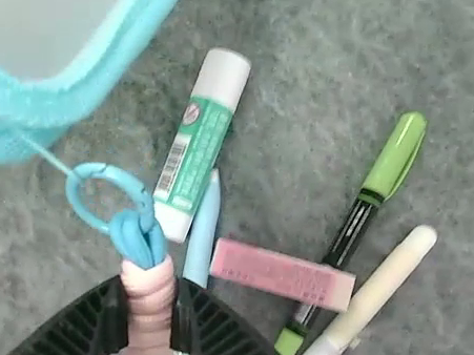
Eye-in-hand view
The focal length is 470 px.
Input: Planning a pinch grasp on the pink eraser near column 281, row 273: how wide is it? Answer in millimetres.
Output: 17 millimetres
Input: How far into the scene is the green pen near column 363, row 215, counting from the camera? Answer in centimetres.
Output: 21.5 centimetres
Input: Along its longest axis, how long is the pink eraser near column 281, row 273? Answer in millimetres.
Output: 60 millimetres
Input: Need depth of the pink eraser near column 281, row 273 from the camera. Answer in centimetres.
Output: 20.0 centimetres
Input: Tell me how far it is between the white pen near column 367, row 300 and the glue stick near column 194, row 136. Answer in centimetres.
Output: 10.8 centimetres
